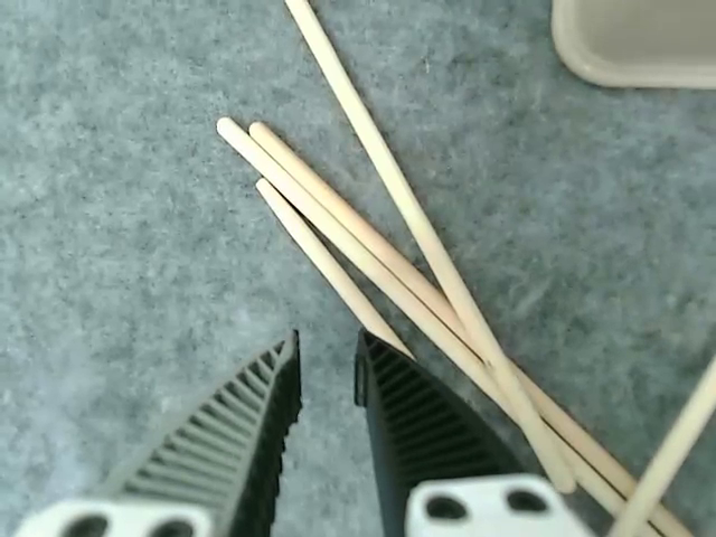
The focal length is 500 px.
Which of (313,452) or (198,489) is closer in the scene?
(198,489)

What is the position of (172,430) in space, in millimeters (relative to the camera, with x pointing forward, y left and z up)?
(91, 33, -29)

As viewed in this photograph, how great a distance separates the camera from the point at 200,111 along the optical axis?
156 mm

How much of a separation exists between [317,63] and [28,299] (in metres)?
0.116

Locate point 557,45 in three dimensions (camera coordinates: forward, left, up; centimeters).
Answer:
(14.9, -5.9, 6.6)

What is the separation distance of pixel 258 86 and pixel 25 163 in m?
0.078

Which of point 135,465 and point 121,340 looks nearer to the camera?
point 135,465

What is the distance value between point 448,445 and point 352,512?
2.96 inches

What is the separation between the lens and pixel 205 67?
15.6cm

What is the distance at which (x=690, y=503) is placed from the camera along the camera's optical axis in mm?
142

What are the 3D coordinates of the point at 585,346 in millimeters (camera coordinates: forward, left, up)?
(146, -66, -22)

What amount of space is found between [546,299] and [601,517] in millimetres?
64

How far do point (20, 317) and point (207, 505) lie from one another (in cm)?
11.9

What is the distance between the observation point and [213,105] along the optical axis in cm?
15.6

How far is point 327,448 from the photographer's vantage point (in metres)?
0.151

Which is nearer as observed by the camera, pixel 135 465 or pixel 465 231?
pixel 135 465

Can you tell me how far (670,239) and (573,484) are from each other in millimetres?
75

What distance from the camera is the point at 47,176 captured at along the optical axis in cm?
15.9

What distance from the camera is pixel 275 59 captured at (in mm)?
155

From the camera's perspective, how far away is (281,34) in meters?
0.156

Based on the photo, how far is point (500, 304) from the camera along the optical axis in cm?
14.9
